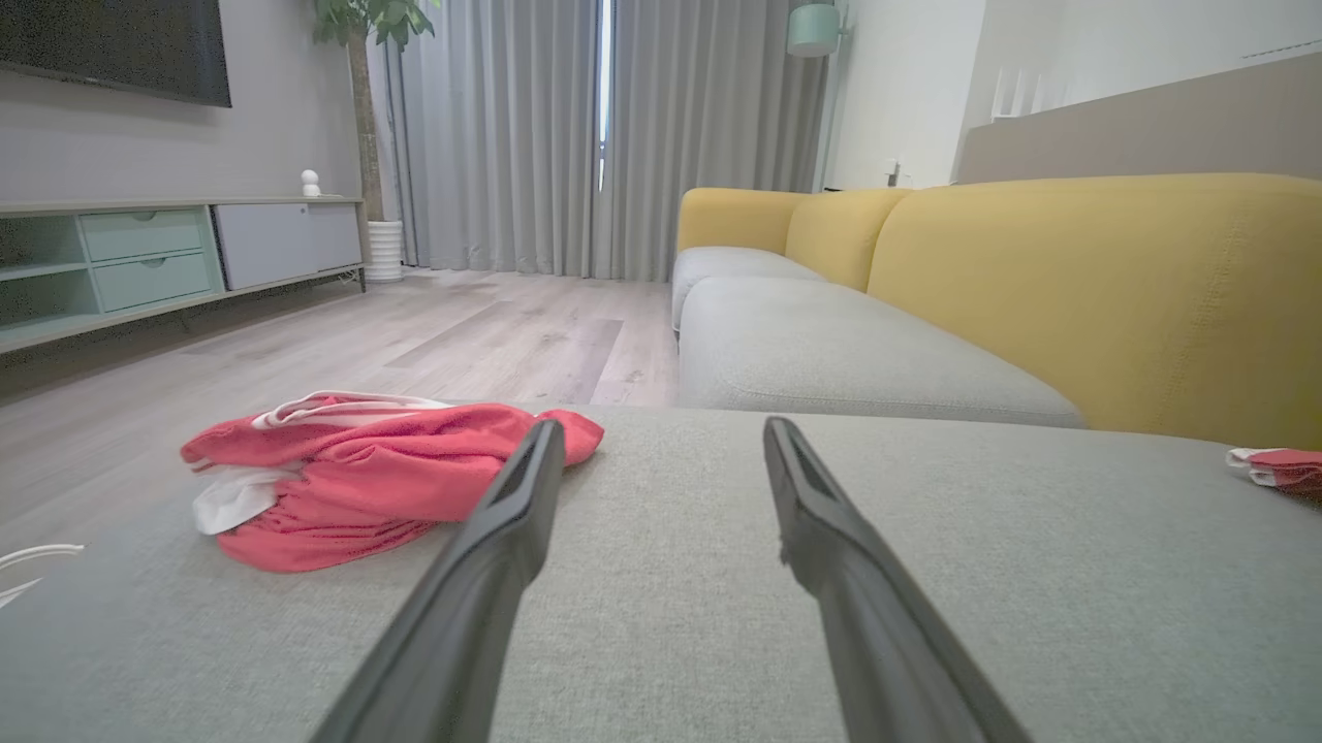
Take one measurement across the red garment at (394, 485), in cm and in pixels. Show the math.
True size ≈ 7.1 cm
Edges: (391, 418), (397, 545)
Size in pixels = sqrt((397 - 391)^2 + (545 - 418)^2) = 127 px
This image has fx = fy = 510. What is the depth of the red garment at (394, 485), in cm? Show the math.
Depth = focal length * true size / size in pixels = 510 * 7.1 / 127 = 28.5 cm
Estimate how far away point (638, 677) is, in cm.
21.8
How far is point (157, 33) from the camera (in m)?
1.729
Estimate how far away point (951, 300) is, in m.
1.168
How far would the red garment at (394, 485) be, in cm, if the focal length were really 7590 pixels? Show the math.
Depth = focal length * true size / size in pixels = 7590 * 7.1 / 127 = 424.3 cm
